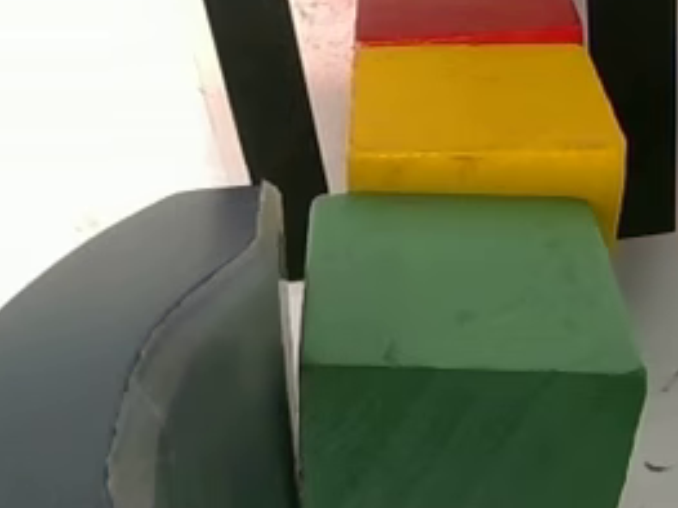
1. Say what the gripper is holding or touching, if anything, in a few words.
Possibly touching the green block's side.
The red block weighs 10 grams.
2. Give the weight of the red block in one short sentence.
The red block weighs 10 grams.
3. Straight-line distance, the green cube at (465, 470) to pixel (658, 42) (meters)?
0.132
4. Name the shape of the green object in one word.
Cube
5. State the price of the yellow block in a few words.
Can't tell from the photo.
